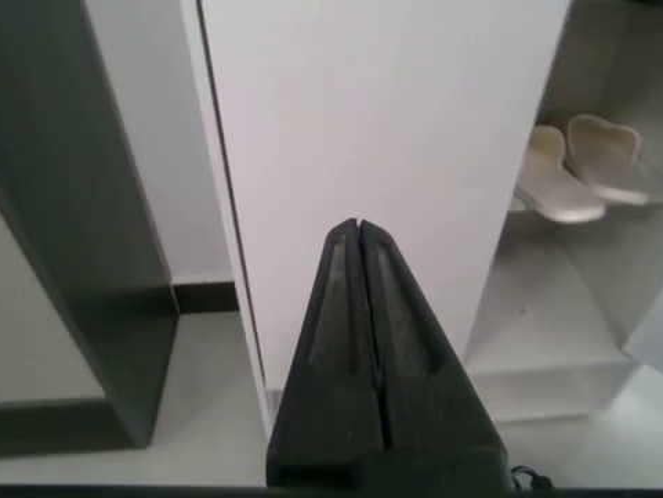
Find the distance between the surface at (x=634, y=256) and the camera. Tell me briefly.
52.4 cm.

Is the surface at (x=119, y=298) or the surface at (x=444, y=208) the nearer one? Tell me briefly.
I'd say the surface at (x=444, y=208).

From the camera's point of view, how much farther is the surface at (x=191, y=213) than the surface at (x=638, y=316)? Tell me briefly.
Estimated 13.6 cm.

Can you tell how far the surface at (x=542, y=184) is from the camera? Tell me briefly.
That's 45.6 cm.

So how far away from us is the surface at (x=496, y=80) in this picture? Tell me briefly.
Around 31.1 cm.

